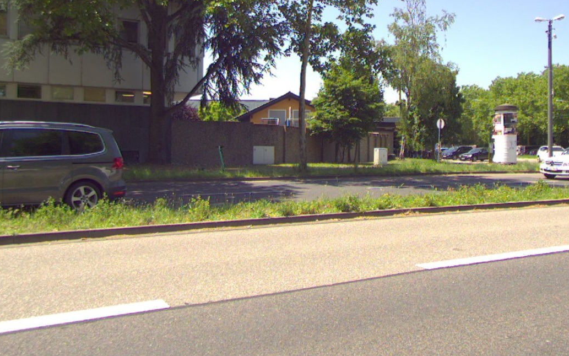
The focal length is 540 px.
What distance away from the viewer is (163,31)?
91.1 ft

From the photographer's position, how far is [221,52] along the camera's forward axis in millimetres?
24945

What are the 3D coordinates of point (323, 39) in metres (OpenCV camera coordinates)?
(1.55, -5.36, 21.52)

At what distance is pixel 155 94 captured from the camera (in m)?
25.3

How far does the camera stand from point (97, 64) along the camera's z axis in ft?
85.7

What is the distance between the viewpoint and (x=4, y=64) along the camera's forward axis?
24030mm

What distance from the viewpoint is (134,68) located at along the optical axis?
88.8 feet

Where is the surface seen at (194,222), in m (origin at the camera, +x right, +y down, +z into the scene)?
(-1.44, 0.68, 8.73)

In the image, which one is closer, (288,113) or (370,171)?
(370,171)

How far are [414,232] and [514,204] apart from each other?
4791 millimetres

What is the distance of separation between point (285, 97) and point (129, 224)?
57.8 meters

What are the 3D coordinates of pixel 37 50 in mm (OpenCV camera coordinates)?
(-11517, -5716, 24646)

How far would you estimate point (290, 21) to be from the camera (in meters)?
21.5

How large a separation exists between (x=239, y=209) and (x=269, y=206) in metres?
0.69

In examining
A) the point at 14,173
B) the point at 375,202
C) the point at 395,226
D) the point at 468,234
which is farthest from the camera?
the point at 375,202

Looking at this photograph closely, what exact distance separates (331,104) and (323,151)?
4346 mm

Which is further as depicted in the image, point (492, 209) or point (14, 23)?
point (14, 23)

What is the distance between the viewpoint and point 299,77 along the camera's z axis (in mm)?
20388

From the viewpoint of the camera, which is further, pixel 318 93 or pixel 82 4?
pixel 318 93

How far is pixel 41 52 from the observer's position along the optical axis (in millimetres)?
24769

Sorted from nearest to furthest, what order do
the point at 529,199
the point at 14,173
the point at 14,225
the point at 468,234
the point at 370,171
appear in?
the point at 14,225 < the point at 468,234 < the point at 14,173 < the point at 529,199 < the point at 370,171

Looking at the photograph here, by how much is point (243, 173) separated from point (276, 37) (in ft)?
18.9

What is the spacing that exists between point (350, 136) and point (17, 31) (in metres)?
20.1
